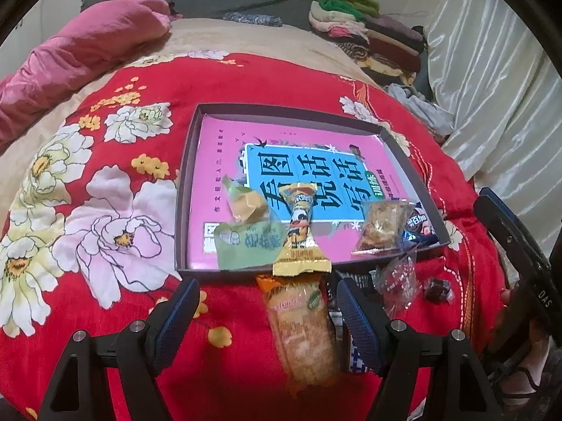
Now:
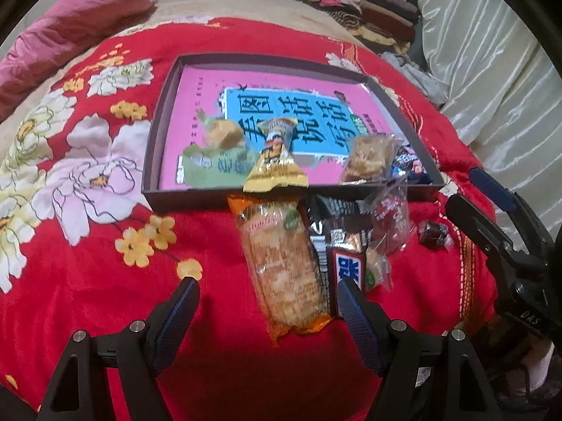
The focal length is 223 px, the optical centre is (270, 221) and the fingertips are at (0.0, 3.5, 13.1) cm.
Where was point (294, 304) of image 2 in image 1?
[313, 367]
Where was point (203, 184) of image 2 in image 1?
[234, 264]
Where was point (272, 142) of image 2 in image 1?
[298, 223]
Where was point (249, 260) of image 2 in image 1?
[274, 331]
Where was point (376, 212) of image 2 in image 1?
[387, 284]
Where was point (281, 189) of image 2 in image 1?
[307, 273]
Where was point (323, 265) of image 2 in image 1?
[339, 336]
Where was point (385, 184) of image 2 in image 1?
[396, 254]
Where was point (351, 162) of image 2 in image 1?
[366, 231]
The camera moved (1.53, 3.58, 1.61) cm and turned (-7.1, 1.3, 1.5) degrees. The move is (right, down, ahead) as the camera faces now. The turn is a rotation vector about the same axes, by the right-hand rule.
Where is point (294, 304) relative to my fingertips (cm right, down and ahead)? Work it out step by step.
Same point in image 1: (313, 367)
Lens distortion: too large to triangulate
Depth by eye ≈ 13.1 cm
Right of the camera ≈ 1.5 cm
Down from the camera ≈ 5.1 cm
From the fingertips = (right, down, depth) - fingertips = (1.5, 5.1, 13.1) - (0.0, 3.5, 13.1) = (1.5, 1.6, 0.0) cm
Between the fingers? maybe
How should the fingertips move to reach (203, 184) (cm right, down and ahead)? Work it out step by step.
Same point in image 1: (234, 264)
Lens distortion: small
With the camera's turn undone = (234, 264) rotated by (7.1, -1.3, -1.5) degrees = (230, 237)
Disparity in y = 237 - 184 = 53 px
Pixels from centre = 237 - 221 = 16 px
Depth = (focal length · move down - pixels from centre · move ahead) / disparity = (223 · 3.58 - 16 · 1.61) / 53 = (798.34 - 25.76) / 53 = 772.58 / 53 = 14.6 cm
Right of the camera ≈ -4.6 cm
Down from the camera ≈ -2.6 cm
From the fingertips = (right, down, depth) - fingertips = (-4.6, -2.6, 14.6) - (0.0, 3.5, 13.1) = (-4.6, -6.1, 1.5) cm
Between the fingers? no
